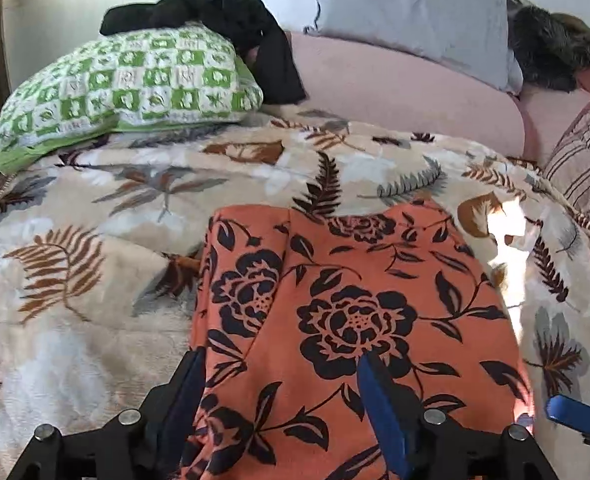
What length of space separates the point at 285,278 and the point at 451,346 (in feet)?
0.400

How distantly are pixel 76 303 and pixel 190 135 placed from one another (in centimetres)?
36.8

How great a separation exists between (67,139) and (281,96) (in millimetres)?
399

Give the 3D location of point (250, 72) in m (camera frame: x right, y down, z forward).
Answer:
(-0.085, -0.350, 0.563)

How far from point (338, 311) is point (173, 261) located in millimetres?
154

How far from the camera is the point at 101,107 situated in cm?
37.9

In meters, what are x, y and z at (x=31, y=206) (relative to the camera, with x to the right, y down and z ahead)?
(-0.378, -0.064, 0.318)

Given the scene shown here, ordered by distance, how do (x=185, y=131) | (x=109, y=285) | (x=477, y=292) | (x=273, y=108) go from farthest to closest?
(x=273, y=108) > (x=185, y=131) > (x=109, y=285) > (x=477, y=292)

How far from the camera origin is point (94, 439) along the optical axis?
5.4cm

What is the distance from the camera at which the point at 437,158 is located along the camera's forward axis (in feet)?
1.813

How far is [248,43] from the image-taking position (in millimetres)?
557

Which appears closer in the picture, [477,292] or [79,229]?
[477,292]

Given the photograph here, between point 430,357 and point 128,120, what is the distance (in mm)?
511

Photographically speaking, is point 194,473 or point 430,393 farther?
point 430,393

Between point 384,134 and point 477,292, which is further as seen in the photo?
point 384,134

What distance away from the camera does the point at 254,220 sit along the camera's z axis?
0.238 meters

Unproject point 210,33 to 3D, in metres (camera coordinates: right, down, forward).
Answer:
(-0.155, -0.412, 0.482)

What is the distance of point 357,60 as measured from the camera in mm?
572

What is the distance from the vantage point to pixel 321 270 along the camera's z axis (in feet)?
0.714

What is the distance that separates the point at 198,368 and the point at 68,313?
0.175 m

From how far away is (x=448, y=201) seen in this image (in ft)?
1.435

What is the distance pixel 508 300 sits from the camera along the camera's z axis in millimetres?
290

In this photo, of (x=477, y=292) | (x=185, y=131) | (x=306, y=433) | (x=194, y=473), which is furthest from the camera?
(x=185, y=131)
